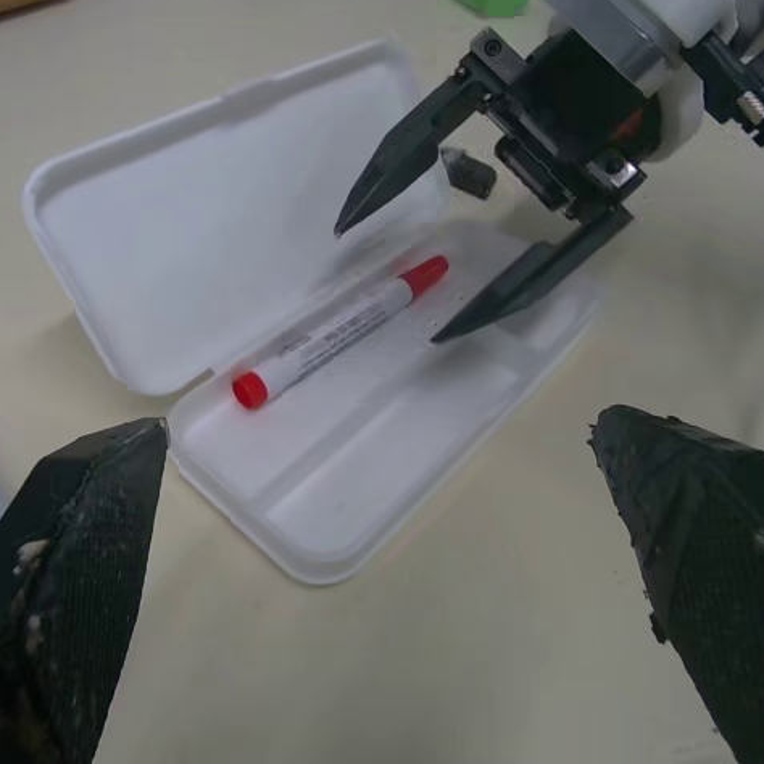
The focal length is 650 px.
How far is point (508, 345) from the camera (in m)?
0.283
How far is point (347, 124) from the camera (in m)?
0.282
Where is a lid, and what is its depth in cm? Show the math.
Pixel: (184, 228)
Opposite edges: (203, 103), (286, 318)
Size in pixels = sqrt((286 - 203)^2 + (318 - 103)^2) = 230 px
True size ≈ 8.9 cm
Depth = focal length * true size / size in pixels = 650 * 8.9 / 230 = 25.2 cm
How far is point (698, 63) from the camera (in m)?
0.181
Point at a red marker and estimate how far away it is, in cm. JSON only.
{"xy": [331, 337], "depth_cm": 27.2}
